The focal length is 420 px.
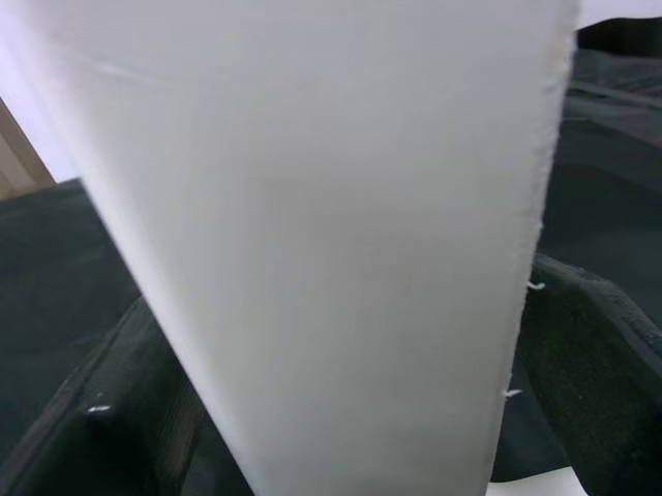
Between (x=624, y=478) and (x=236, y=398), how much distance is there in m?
0.057

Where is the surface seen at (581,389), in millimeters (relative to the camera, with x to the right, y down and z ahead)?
(39, 23, 67)

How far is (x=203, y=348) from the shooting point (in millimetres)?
59

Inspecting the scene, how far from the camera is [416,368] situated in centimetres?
6.1

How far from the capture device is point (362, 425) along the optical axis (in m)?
0.064

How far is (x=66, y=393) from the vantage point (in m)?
0.058

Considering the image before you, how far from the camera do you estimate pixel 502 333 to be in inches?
2.41

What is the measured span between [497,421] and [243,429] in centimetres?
4.1

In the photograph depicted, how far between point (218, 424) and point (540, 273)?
60 mm

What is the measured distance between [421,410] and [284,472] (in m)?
0.025

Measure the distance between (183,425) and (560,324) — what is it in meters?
0.063

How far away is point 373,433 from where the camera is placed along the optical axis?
66 mm

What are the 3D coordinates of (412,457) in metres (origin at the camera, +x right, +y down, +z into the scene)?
(0.012, 0.035, 0.069)

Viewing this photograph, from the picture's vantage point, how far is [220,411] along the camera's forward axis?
0.210ft

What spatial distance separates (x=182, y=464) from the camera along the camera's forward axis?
0.067m

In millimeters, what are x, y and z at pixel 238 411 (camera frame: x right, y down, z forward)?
(-15, 25, 63)

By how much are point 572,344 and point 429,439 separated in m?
0.028

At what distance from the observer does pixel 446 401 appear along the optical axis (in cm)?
6.5
